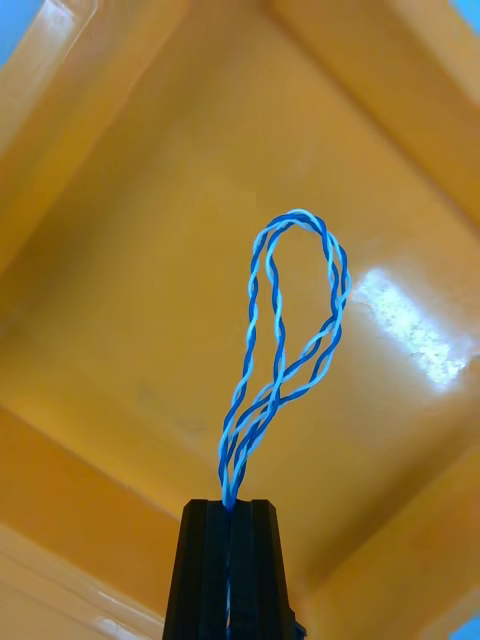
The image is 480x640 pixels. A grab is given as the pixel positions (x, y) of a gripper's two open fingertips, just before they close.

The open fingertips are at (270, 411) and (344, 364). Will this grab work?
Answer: No

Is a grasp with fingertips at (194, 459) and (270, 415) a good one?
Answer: Yes

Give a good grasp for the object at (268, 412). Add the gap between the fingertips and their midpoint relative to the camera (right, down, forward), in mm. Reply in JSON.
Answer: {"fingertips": [[246, 409], [264, 461]], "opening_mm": 38, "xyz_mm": [15, 71, 242]}

